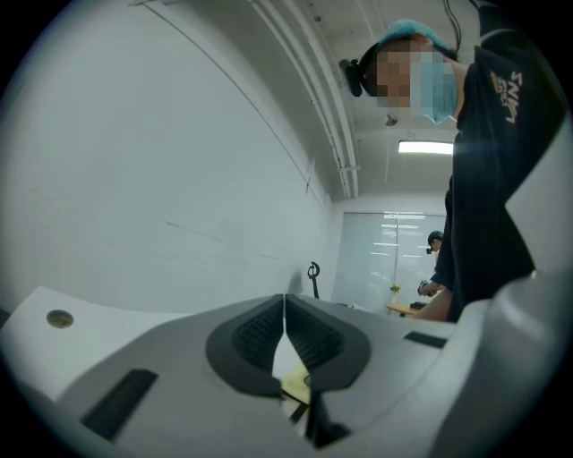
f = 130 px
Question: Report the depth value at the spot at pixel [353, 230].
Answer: 2.51 m

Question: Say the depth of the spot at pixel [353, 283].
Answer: 2.19 m

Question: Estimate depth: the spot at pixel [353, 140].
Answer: 1.79 m

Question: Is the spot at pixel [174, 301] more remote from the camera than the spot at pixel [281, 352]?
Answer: yes

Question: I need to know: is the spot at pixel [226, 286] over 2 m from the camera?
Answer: no

